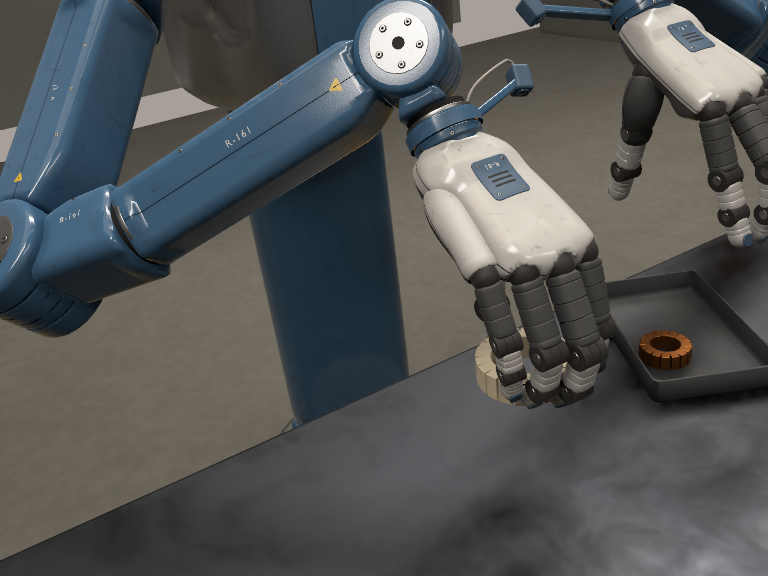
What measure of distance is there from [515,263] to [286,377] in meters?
1.087

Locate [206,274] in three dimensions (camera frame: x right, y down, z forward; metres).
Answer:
(-0.770, -0.059, 3.183)

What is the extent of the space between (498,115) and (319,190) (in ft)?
11.857

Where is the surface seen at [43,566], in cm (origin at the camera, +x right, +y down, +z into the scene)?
(-31.6, 25.9, 68.1)

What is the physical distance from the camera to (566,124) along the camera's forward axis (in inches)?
172.71

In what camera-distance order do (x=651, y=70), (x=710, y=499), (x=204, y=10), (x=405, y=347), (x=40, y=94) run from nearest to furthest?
1. (x=710, y=499)
2. (x=651, y=70)
3. (x=40, y=94)
4. (x=204, y=10)
5. (x=405, y=347)

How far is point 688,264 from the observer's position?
1023 mm

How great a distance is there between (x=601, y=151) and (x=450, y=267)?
1455mm

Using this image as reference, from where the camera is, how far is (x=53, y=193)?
0.733 m

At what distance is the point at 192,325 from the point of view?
280.1 centimetres

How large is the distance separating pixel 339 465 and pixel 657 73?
49.6 centimetres

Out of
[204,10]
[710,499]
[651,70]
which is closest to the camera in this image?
[710,499]

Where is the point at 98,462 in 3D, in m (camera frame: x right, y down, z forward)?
(-0.837, 0.511, 2.150)

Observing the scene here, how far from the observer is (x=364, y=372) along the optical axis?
61.75 inches

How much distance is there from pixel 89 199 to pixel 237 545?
34.7 centimetres

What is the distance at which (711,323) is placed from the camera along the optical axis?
88.5 centimetres

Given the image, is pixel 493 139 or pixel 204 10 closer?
pixel 493 139

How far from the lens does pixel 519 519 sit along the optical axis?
0.659m

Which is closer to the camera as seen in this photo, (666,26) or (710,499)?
(710,499)

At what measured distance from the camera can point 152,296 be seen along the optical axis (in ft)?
10.044

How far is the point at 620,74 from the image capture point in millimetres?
5237

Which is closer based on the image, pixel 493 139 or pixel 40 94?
pixel 493 139

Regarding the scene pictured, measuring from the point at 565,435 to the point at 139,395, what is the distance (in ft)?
6.443
